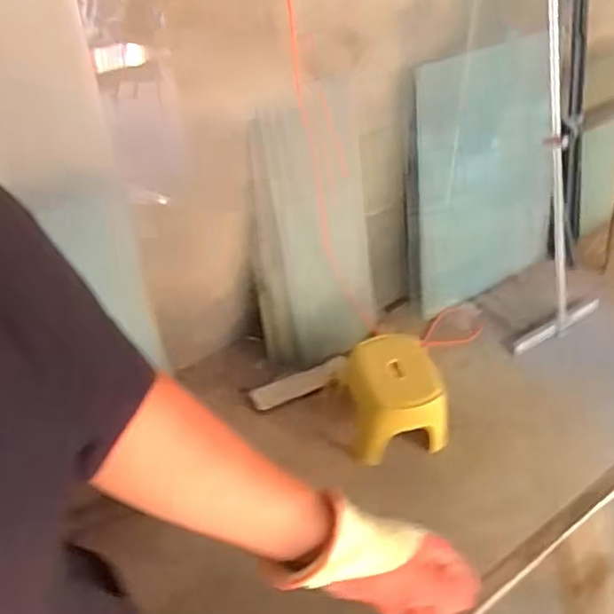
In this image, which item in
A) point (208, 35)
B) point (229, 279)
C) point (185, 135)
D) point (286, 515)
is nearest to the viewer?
point (286, 515)

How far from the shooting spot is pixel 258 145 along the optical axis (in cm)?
177.2

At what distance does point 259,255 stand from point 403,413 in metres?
0.65

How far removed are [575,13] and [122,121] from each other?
1.54m

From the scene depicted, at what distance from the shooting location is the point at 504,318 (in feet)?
7.32

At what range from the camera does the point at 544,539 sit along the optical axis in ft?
2.42

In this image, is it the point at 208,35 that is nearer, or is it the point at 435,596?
the point at 435,596

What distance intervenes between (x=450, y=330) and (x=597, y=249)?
799 mm

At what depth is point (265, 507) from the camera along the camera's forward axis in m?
0.51

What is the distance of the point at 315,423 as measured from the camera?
189.6 cm

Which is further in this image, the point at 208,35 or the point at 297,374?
the point at 297,374

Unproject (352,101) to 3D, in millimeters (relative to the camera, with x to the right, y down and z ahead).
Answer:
(133, -600, 1813)

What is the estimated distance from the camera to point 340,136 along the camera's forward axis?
6.233ft

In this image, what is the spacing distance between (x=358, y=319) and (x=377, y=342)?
38.7 centimetres

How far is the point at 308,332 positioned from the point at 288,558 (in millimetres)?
1598

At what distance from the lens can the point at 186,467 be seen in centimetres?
49.2

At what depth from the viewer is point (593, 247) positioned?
253.3 centimetres

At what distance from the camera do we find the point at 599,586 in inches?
27.35

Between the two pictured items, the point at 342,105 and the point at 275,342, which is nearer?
the point at 342,105

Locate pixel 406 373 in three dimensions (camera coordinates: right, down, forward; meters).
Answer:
(0.286, 0.190, 1.781)

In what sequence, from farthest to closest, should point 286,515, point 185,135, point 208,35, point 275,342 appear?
point 275,342 > point 185,135 > point 208,35 > point 286,515

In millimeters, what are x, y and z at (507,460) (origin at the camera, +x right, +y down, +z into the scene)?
(576, 440, 1786)

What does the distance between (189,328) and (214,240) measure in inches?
14.82
